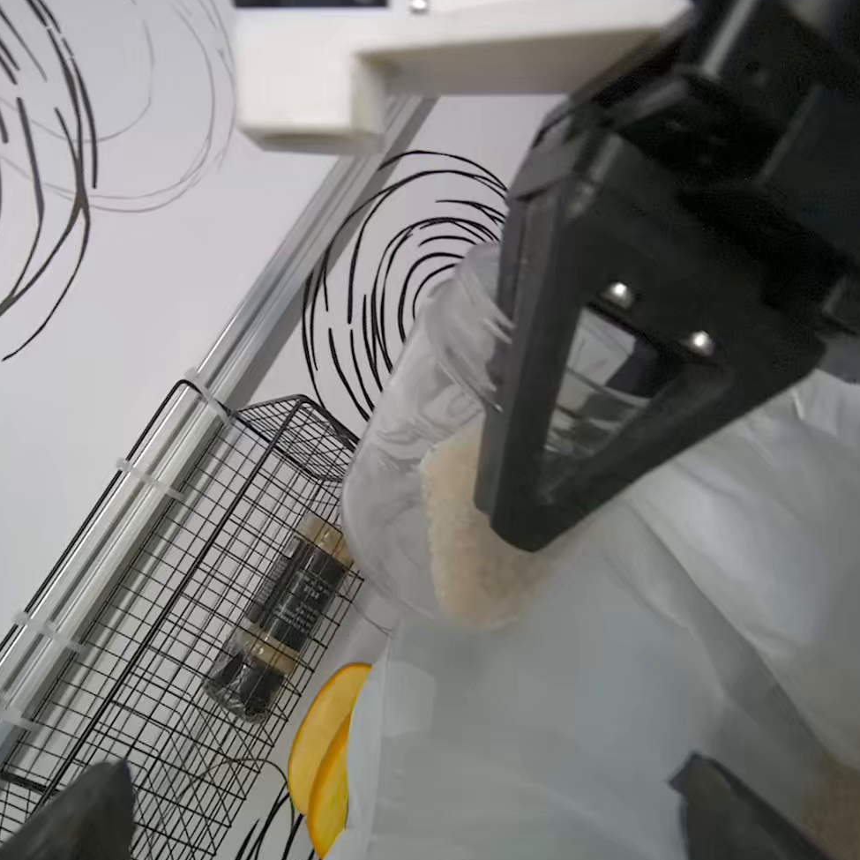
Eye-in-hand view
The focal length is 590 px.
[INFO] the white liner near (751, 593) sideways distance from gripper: Right: 16.3 centimeters.
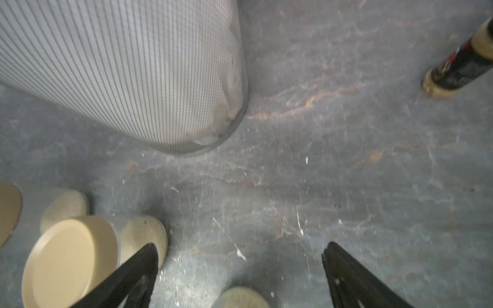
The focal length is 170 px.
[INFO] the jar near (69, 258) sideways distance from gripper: Left: 15.7 centimeters.
